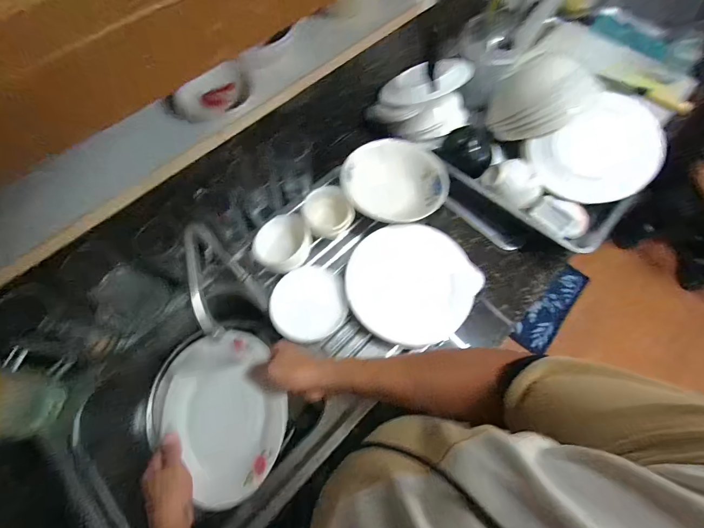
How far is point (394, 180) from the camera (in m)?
0.704
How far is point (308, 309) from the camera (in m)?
0.636
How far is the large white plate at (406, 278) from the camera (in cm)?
65.2
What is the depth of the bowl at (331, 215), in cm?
70.2
